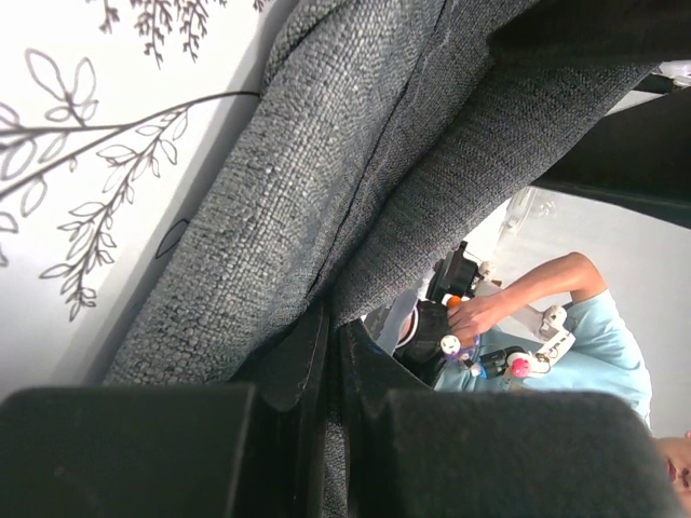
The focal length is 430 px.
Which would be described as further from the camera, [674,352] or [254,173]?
[674,352]

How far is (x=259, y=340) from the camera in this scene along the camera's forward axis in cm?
10.0

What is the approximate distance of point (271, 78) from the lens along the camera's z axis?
8.0 cm

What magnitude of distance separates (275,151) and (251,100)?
0.010 meters

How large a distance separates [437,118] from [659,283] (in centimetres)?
320.2

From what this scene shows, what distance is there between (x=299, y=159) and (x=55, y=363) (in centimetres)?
5.5

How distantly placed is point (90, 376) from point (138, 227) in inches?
1.04

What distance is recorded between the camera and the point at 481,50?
13.5cm

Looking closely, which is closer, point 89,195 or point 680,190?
point 89,195

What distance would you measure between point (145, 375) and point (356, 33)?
0.257 ft

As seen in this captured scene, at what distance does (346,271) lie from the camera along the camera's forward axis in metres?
0.141

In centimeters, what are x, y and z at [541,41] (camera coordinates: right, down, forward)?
(5.6, -6.0, 11.4)

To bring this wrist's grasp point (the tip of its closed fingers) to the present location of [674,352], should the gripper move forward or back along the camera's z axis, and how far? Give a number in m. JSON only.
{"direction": "forward", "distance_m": 2.439}

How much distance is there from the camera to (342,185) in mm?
114

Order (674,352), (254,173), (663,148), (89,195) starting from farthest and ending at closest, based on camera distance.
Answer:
(674,352) > (663,148) > (254,173) > (89,195)

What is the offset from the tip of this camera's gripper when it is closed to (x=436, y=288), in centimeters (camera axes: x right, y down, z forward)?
(27.3, 5.2, 100.4)

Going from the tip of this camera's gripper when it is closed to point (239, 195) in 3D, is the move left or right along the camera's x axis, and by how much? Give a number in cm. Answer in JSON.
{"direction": "left", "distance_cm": 1.7}

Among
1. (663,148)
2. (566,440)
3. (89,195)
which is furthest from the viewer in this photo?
(663,148)

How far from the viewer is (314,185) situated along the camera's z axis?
93 millimetres

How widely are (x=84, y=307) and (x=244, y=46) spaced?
0.049 metres

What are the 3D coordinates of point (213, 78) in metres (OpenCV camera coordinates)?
(-0.020, -0.029, 0.067)

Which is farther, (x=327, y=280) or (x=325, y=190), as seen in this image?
(x=327, y=280)

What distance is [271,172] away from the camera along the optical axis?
0.270ft

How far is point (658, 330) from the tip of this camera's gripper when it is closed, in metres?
3.206

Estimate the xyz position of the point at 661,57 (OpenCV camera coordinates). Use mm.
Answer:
(78, -50, 101)

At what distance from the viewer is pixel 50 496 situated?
0.029m

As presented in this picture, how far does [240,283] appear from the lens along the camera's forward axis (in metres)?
0.085
